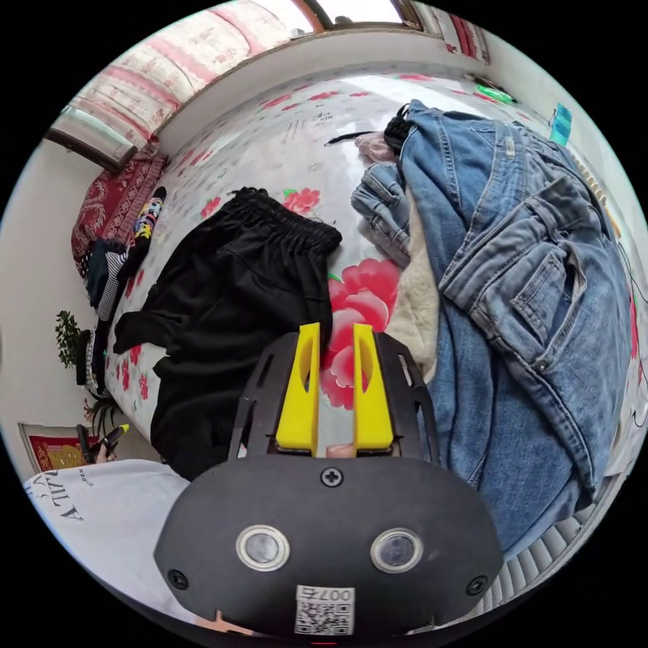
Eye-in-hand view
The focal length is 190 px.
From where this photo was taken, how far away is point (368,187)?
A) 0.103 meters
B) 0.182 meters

B

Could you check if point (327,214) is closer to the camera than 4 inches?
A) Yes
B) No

B

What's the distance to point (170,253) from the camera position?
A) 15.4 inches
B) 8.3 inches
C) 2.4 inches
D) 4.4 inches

A

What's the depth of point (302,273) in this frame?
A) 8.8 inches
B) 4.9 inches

A

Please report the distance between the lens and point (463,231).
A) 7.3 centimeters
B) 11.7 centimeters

B

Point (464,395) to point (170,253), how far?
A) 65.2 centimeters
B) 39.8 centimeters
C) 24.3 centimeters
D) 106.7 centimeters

A

